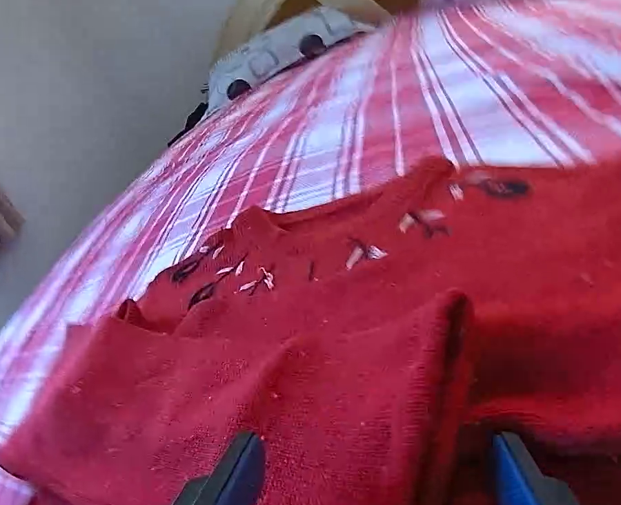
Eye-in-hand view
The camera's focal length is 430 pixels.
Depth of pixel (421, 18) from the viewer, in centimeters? About 112.1 centimeters.
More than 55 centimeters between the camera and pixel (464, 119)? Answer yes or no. No
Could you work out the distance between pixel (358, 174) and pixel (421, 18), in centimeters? I'd say 104.0 centimeters.
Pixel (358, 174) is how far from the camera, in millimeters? Somewhere near 355 millimeters.
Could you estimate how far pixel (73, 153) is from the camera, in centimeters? It's about 164.1 centimeters away.
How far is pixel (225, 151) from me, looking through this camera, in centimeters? It's roughly 68.0 centimeters from the lens.
